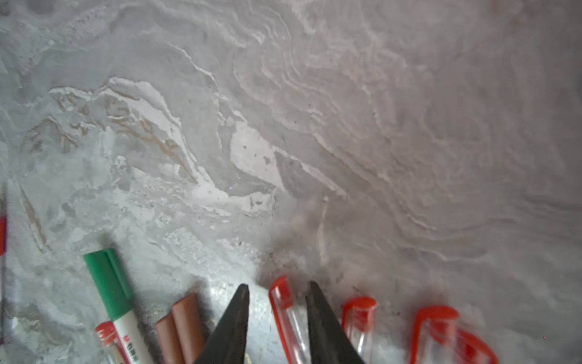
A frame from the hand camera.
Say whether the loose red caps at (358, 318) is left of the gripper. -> no
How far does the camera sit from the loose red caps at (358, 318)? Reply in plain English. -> Somewhere near 8.4 cm.
